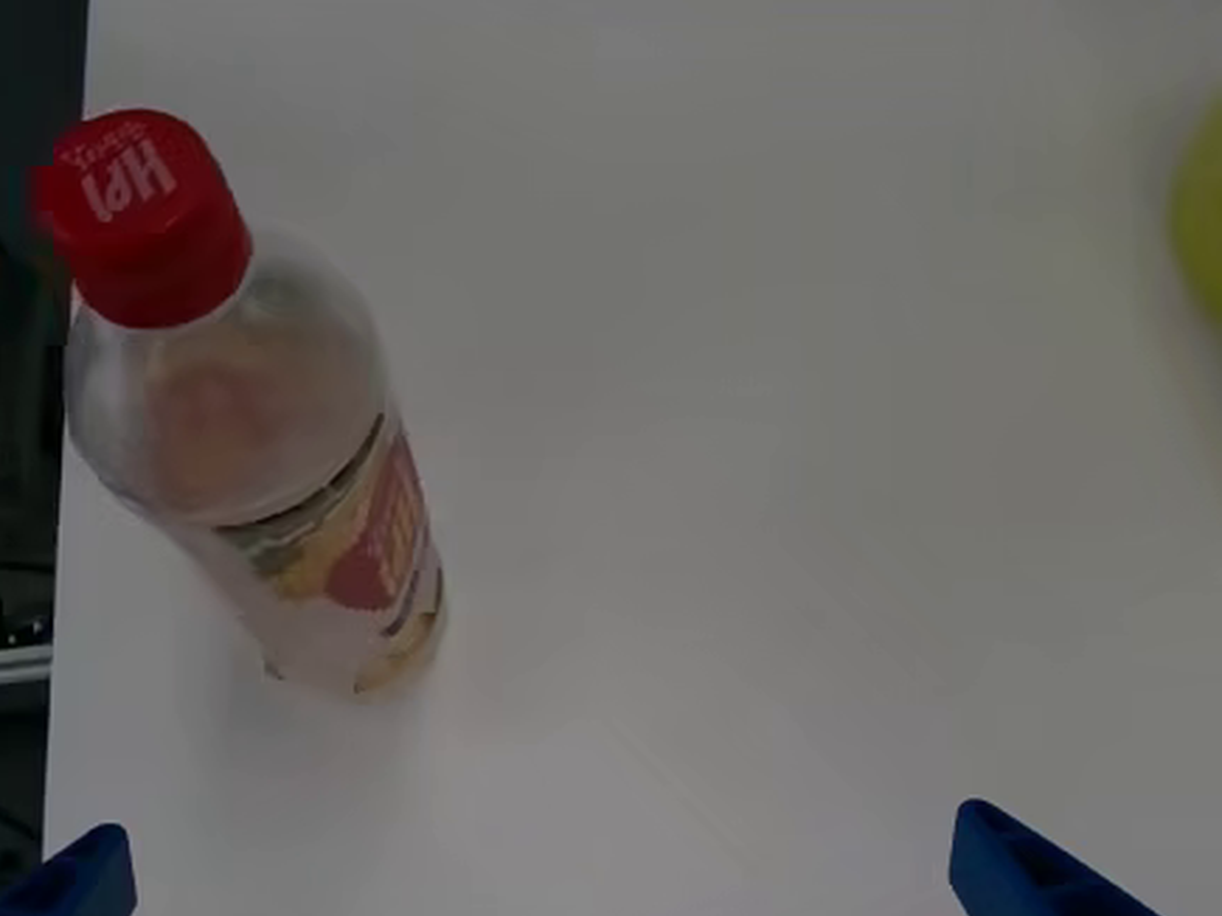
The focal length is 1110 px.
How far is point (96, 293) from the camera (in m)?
0.185
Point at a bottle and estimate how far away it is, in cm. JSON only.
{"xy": [254, 445], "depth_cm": 21.2}
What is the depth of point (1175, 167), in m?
0.442
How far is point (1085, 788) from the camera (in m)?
0.340
